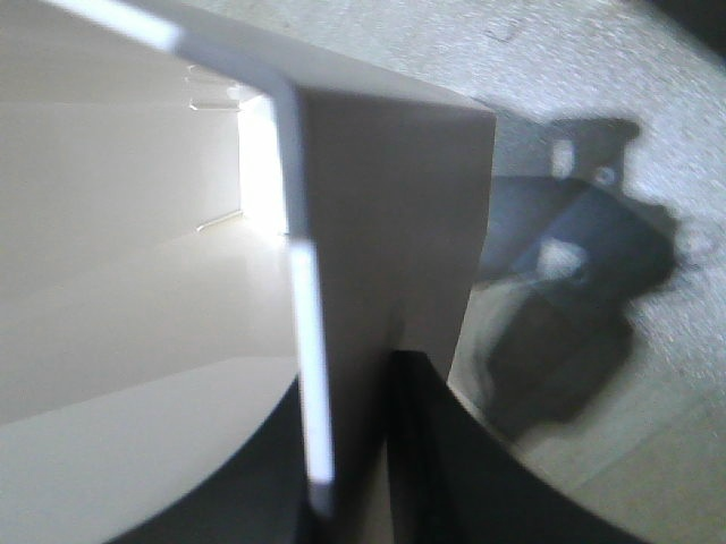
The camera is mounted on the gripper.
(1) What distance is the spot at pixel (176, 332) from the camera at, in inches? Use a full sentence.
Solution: The z-distance from the camera to the spot at pixel (176, 332) is 14.6 inches.
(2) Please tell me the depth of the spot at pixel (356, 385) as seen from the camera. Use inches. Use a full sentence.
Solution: Measured from the camera, the spot at pixel (356, 385) is 3.9 inches away.
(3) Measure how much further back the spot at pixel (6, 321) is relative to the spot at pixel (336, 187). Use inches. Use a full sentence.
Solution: Taking the spot at pixel (336, 187) as the reference, the spot at pixel (6, 321) is farther away by 10.0 inches.
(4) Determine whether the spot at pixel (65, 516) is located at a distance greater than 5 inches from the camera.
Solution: yes
